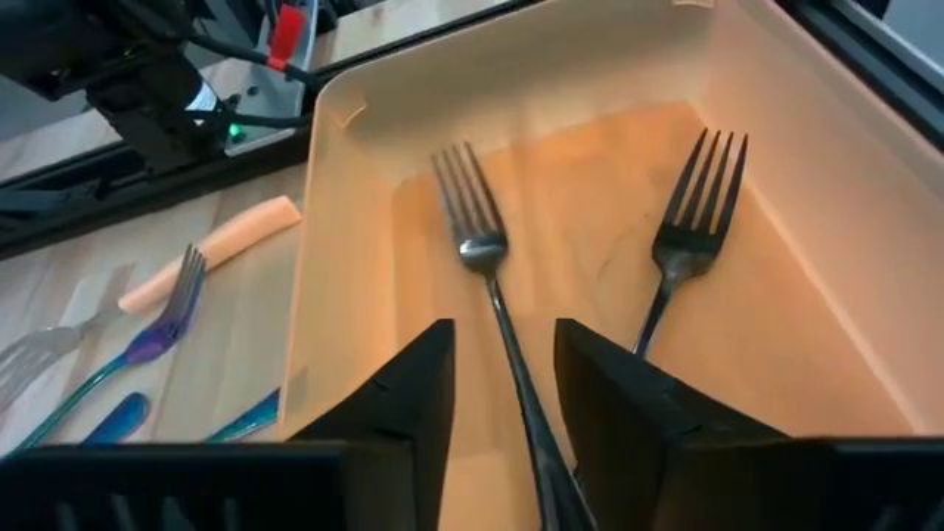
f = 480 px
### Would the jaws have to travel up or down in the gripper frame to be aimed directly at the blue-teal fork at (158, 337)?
down

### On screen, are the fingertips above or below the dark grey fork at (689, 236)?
below

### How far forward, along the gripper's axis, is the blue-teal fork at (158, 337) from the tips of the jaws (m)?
about 0.130 m

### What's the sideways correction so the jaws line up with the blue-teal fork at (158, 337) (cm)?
left: 17.8 cm

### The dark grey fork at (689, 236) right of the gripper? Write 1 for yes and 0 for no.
1

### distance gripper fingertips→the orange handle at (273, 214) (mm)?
about 211 mm

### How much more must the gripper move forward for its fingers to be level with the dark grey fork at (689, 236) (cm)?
about 9.4 cm

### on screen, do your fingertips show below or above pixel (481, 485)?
above

